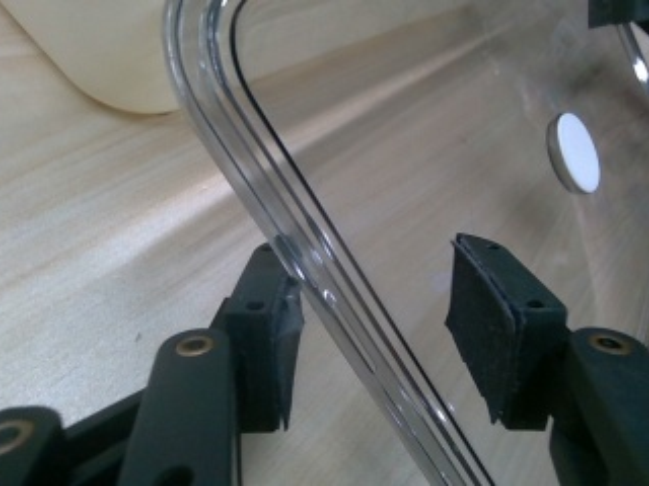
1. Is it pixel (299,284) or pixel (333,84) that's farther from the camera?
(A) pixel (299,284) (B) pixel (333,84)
(B)
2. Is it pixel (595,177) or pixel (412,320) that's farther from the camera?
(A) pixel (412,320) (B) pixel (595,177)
(B)
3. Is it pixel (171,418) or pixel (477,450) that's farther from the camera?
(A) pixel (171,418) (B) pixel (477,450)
(B)
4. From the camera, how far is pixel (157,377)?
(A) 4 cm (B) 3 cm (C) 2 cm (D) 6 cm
(D)
